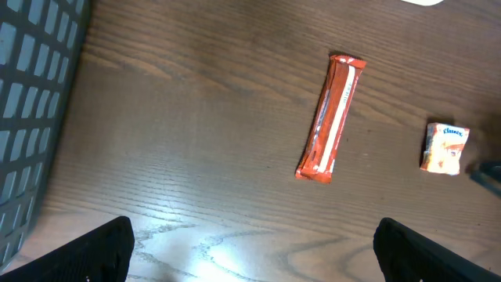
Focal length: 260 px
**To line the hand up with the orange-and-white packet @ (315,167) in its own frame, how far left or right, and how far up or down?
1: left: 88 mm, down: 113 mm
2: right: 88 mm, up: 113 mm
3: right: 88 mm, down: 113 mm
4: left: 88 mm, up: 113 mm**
3

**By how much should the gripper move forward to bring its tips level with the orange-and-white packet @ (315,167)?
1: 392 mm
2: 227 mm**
2

